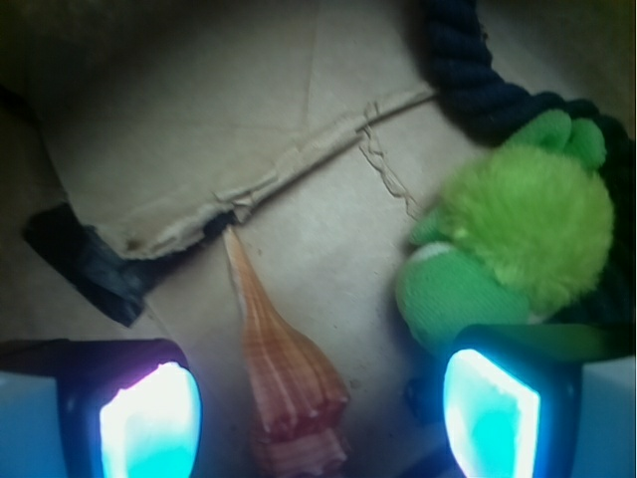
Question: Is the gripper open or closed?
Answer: It's open.

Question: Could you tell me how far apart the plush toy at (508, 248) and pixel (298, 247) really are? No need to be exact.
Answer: Best guess: 6 cm.

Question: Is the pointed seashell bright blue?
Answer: No, it's orange-brown.

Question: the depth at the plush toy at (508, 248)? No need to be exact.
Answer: Estimated at 8 cm.

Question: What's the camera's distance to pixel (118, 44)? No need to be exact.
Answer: Estimated at 12 cm.

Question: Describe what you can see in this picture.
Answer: A pointed, spiral seashell lies on a pale surface next to a fuzzy green plush toy and a thick dark blue rope. A worn sheet of what looks like cardboard, with a piece of black material at its corner, is behind the shell. Two glowing gripper fingers show at the bottom of the view.

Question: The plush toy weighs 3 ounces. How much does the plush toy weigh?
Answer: The plush toy weighs 3 ounces.

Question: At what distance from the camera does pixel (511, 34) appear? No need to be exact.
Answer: Maybe 11 cm.

